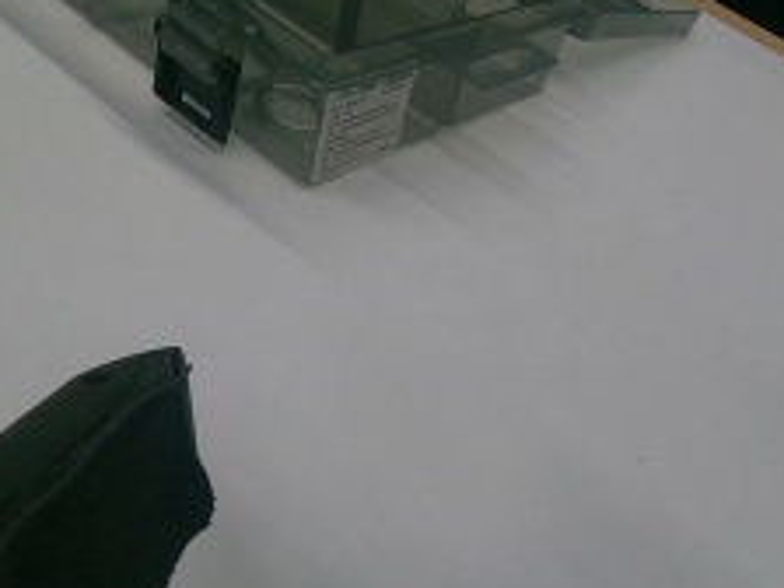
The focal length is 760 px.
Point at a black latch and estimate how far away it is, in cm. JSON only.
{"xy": [197, 68], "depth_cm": 19.9}
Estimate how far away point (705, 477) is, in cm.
18.7
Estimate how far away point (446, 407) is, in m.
0.177
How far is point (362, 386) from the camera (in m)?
0.174
